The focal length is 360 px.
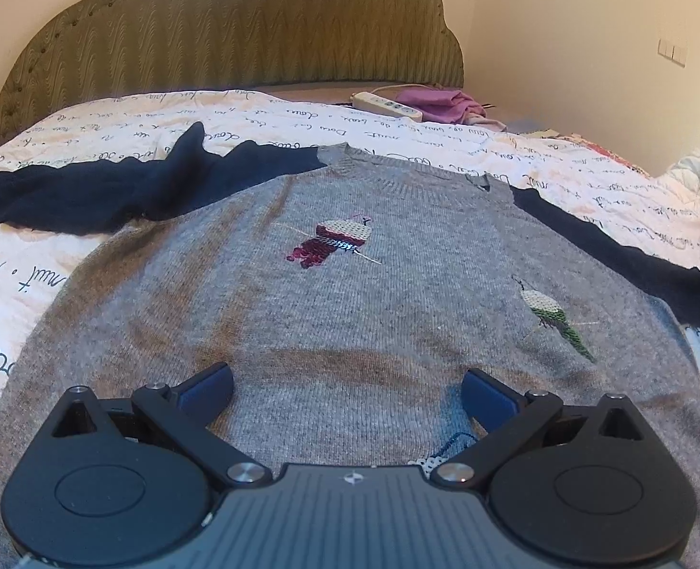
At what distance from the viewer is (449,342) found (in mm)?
167

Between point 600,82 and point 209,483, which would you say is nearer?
point 209,483

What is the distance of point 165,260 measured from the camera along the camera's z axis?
17.1 centimetres

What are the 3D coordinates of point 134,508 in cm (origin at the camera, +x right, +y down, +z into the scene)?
(-3.6, 3.8, 4.3)

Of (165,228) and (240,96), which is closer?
(165,228)

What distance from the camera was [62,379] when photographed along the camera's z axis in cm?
10.7

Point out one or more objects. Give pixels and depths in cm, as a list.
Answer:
- white script-printed quilt [117,122]: 40.0 cm
- scalloped olive upholstered headboard [232,36]: 75.4 cm
- grey sweater [356,309]: 17.7 cm
- bedspread [93,127]: 38.4 cm

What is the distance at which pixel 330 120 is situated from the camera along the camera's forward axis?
1.491 ft

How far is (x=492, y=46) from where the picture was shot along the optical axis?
1579mm

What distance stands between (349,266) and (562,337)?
0.133m

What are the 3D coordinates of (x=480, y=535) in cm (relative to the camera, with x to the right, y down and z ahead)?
(2.1, 3.9, 4.3)

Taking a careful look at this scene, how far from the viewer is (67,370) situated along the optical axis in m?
0.111

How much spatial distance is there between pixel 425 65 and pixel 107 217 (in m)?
1.665

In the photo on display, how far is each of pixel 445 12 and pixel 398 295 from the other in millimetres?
1900

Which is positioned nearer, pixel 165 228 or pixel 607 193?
pixel 165 228

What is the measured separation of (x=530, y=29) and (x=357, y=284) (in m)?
2.047

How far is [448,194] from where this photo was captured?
31.3 cm

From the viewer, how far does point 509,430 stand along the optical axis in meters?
0.073
